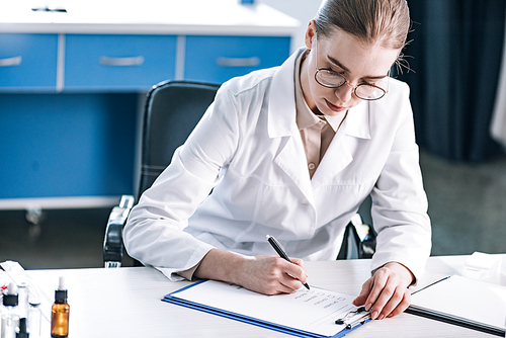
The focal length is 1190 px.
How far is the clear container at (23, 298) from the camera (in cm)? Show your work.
Edges: (22, 282), (25, 317)
Real size: about 6.2 cm
Apparent size = sqrt((25 - 22)^2 + (317 - 282)^2) = 35 px
Depth = focal length * real size / apparent size = 1190 * 6.2 / 35 = 210.8 cm
